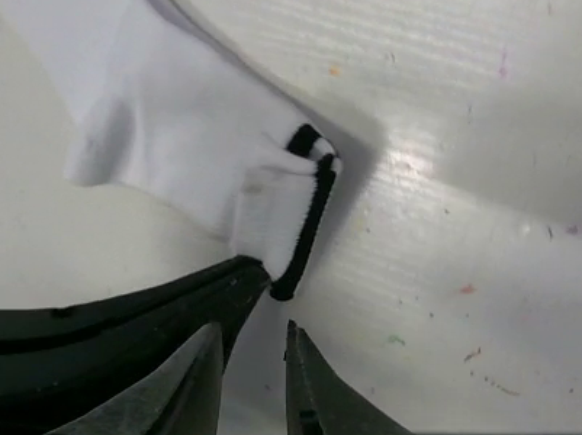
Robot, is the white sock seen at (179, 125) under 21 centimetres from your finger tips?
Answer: Yes.
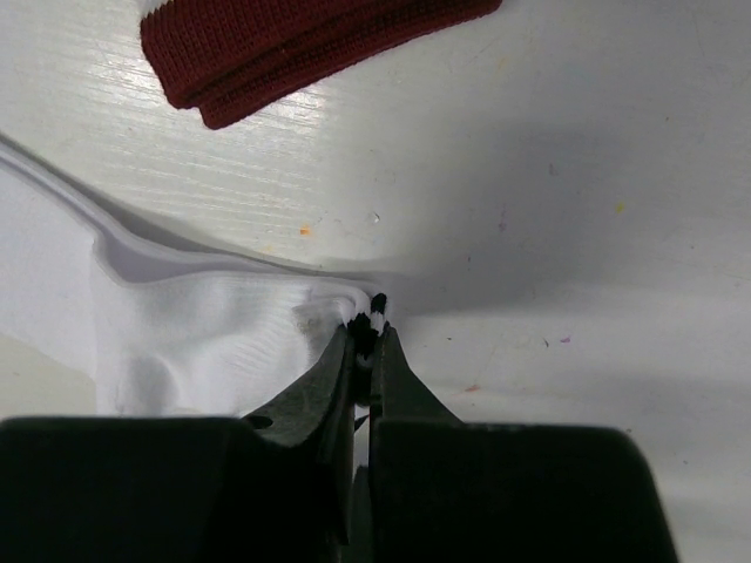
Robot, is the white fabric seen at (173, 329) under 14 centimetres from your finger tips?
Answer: Yes.
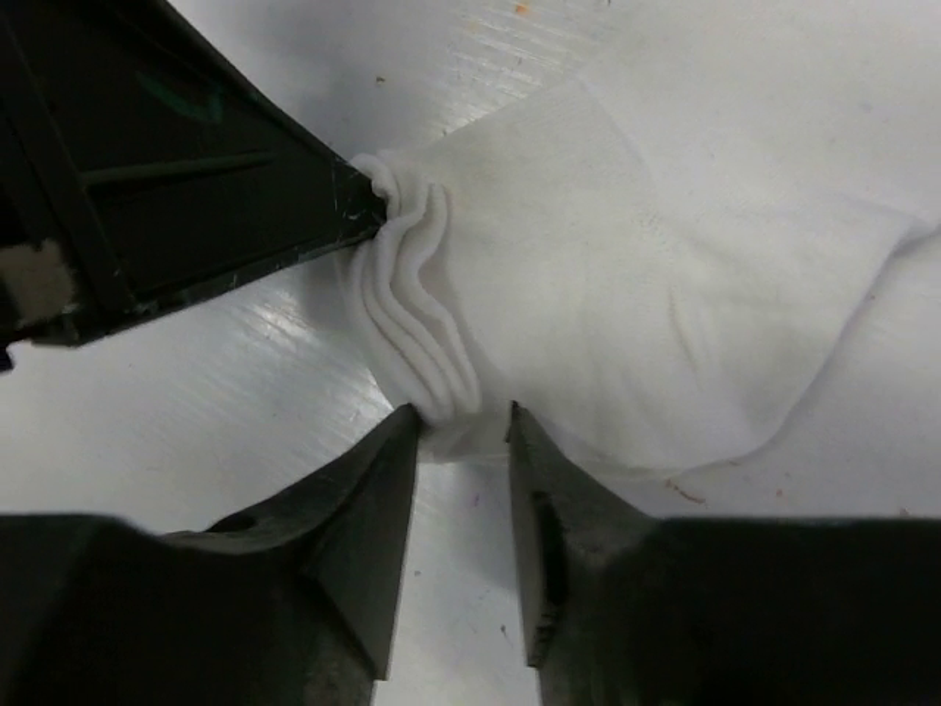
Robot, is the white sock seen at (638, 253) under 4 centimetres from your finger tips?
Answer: No.
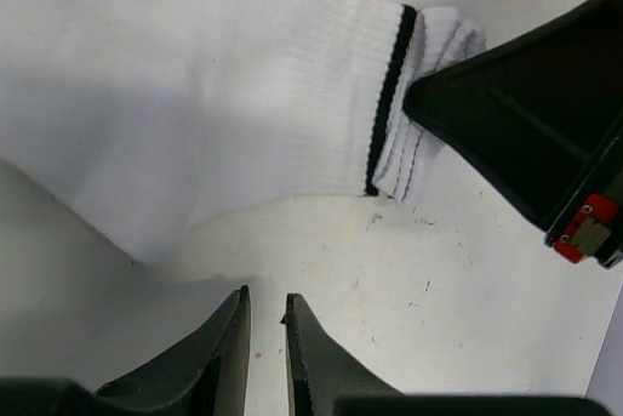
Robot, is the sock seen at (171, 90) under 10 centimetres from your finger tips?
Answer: Yes.
